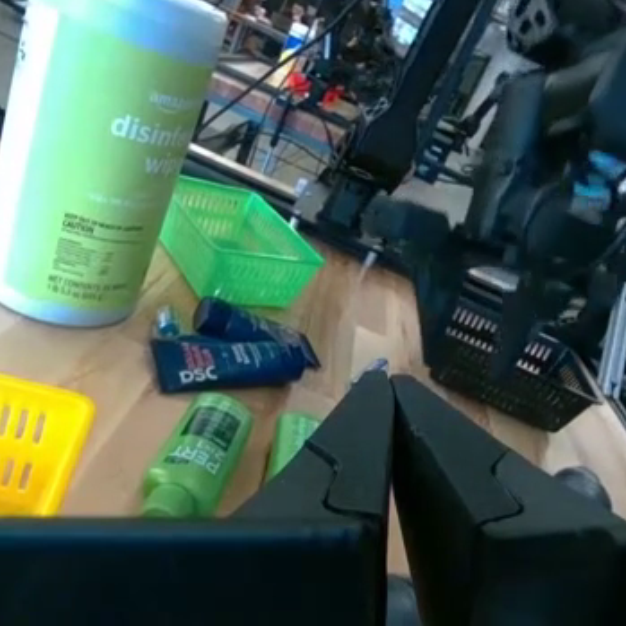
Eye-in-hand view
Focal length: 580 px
<question>The green basket at (244,259) stays put while the green bottle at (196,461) is moved to it. Is that move closer to the camera or farther from the camera?</question>
<answer>farther</answer>
<question>Do your fingertips sit left of the green bottle?</question>
<answer>no</answer>
<question>What's the vertical direction in the image for the gripper to approach the green bottle?</question>
<answer>down</answer>
